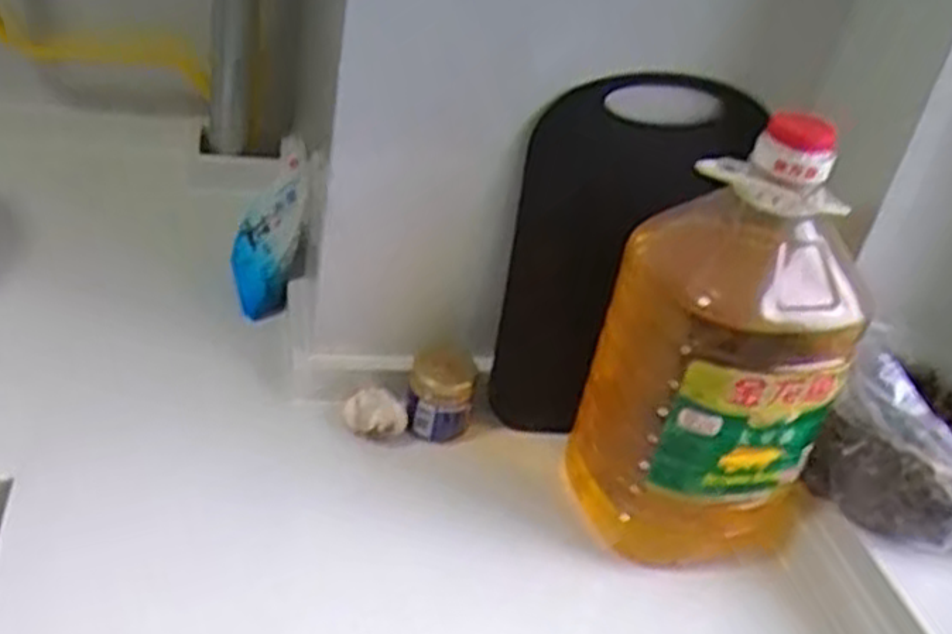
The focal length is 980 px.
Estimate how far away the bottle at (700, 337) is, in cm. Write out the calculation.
Edge pixels: (798, 110), (663, 565)
Physical size ~ 34.6 cm
Size in pixels = sqrt((798 - 663)**2 + (565 - 110)**2) = 475 px
Depth = focal length * physical size / size in pixels = 980 * 34.6 / 475 = 71.4 cm
